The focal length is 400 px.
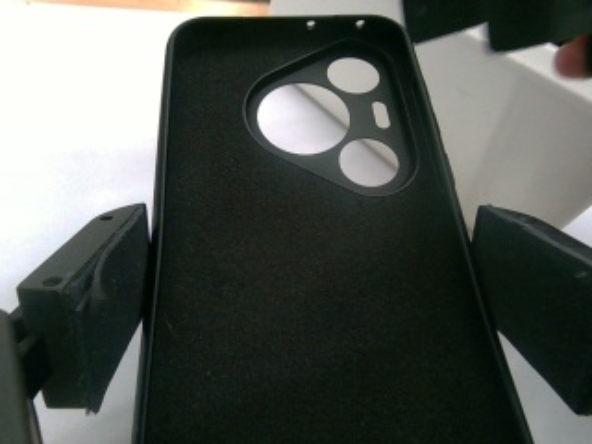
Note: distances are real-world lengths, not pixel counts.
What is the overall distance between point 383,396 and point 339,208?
0.142 feet

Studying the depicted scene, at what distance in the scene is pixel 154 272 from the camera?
9.0 cm

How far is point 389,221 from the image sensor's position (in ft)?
0.326

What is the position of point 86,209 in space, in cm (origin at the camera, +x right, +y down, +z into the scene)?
(-9.3, -0.5, 17.0)

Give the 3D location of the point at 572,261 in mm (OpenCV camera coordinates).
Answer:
(47, 7, 71)

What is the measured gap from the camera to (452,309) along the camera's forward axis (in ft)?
0.303

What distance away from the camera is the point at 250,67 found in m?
0.118

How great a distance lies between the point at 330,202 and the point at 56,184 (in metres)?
0.140

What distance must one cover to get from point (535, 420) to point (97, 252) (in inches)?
7.42

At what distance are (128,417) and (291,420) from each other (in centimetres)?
5.9

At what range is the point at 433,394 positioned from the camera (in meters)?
0.085

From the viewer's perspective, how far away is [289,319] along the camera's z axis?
0.089m

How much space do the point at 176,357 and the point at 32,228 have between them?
11.1 centimetres

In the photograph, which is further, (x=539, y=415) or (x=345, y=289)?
(x=539, y=415)

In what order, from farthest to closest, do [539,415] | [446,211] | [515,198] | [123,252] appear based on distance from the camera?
[515,198] > [539,415] > [446,211] > [123,252]

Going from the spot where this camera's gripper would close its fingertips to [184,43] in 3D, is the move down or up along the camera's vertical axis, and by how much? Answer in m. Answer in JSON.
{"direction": "up", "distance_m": 0.060}

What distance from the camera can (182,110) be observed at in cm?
10.7

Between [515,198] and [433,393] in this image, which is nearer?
[433,393]

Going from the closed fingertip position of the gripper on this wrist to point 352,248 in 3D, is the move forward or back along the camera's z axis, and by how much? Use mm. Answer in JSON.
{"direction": "back", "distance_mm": 18}

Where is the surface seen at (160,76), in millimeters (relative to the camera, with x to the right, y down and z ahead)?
(-97, -103, 277)

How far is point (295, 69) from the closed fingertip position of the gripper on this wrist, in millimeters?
54

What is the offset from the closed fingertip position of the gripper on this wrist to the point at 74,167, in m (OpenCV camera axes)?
(-0.109, -0.034, 0.073)

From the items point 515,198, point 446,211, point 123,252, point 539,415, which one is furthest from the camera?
point 515,198

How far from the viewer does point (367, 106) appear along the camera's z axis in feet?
0.385

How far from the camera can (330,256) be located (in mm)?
95

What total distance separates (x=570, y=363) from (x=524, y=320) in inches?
0.46

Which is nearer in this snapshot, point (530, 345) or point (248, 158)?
point (530, 345)
